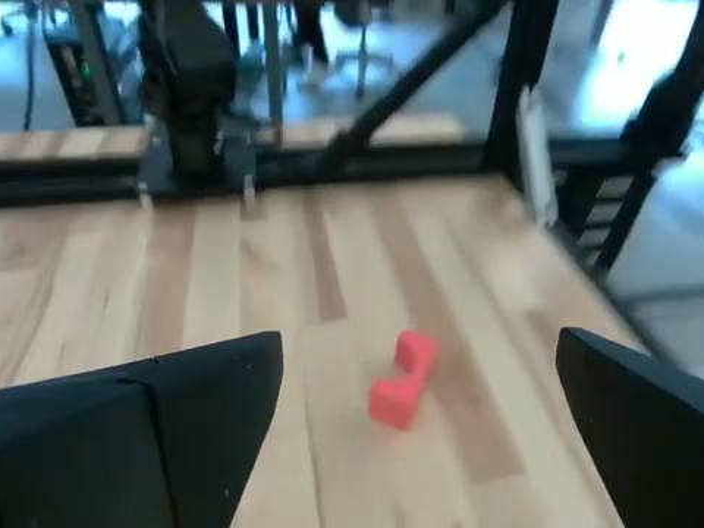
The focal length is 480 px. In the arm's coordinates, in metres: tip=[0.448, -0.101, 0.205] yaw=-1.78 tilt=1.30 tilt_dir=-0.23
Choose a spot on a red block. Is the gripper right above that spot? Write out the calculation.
Red block: pixel (402, 383)
Where the gripper would land: below the picture
Offset right in the picture ≈ 0.019 m
Offset up in the picture ≈ 0.135 m
Picture right, in the arm's axes = (cos(yaw), sin(yaw)) = (cos(-1.78), sin(-1.78)) = (-0.208, -0.978)
Picture up, in the arm's axes = (-sin(yaw), cos(yaw)) = (0.978, -0.208)
Move = offset right × picture right + offset up × picture up = 0.019 × (-0.208, -0.978) + 0.135 × (0.978, -0.208) = (0.128, -0.047) m
Goal = tip + move = (0.448, -0.101) + (0.128, -0.047) = (0.576, -0.148) m
Distance to move = √(0.128² + (-0.047)²) = 0.136 m
Lined up (within 0.02 m)? 0.136 ≥ 0.02, so no
